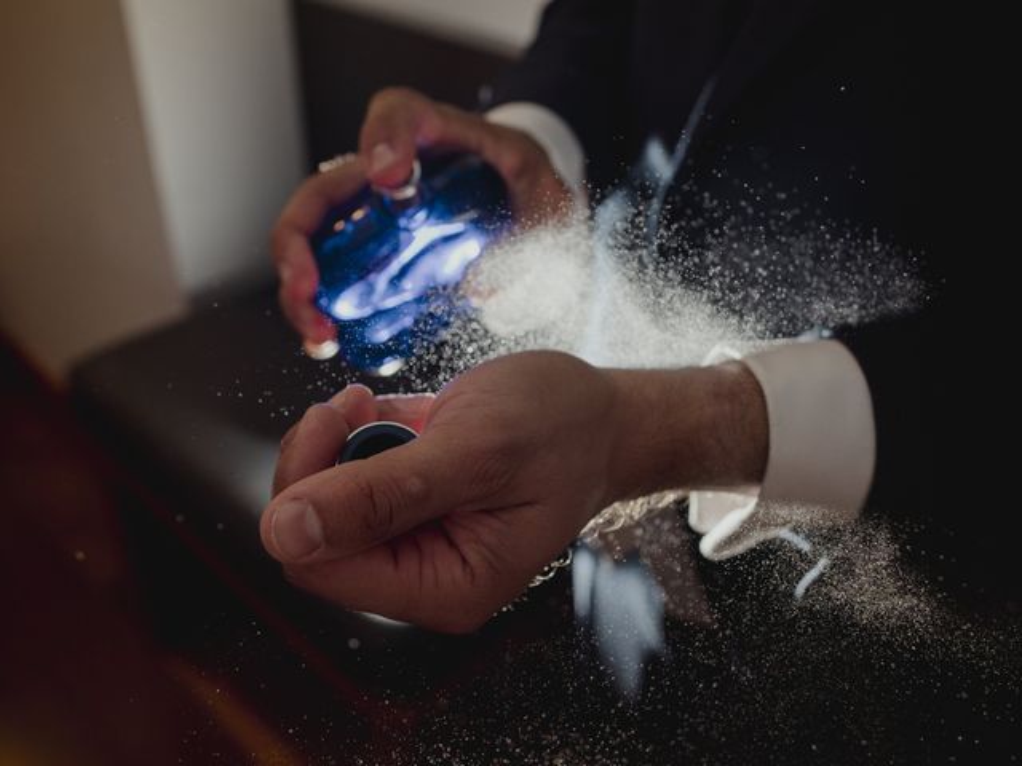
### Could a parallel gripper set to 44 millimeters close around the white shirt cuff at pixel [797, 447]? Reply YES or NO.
NO

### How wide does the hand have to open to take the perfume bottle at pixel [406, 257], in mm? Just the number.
64

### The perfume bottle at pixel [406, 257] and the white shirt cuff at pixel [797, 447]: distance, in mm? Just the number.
162

